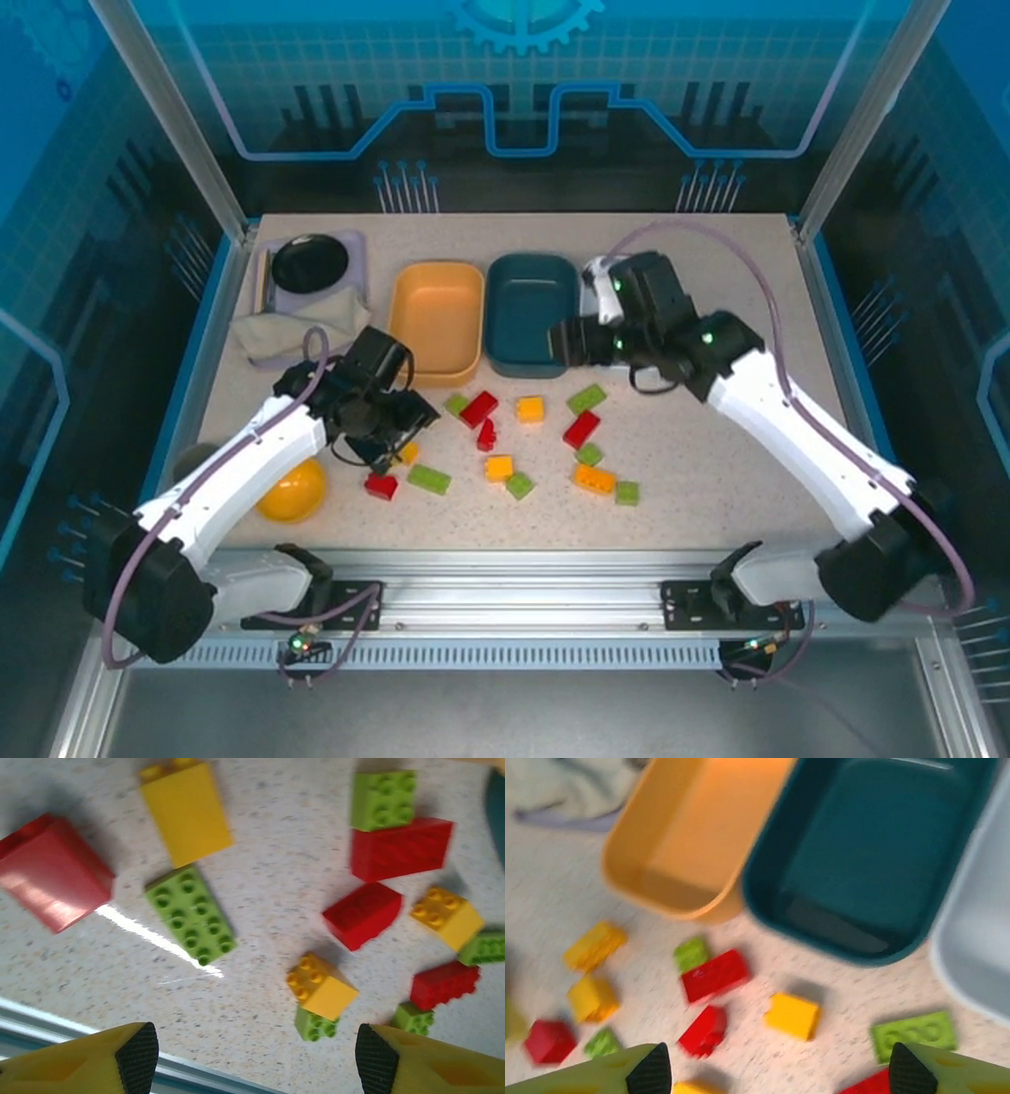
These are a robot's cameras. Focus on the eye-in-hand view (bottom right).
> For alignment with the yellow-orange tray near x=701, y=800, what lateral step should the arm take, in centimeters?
left by 9.1 centimeters
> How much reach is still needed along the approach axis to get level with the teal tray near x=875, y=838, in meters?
0.298 meters
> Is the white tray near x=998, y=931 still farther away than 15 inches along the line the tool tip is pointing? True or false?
false
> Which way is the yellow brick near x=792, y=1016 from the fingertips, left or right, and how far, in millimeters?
right by 13 millimeters
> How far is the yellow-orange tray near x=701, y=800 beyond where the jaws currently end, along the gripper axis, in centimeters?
39.8 centimeters
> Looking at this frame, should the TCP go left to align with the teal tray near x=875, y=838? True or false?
false
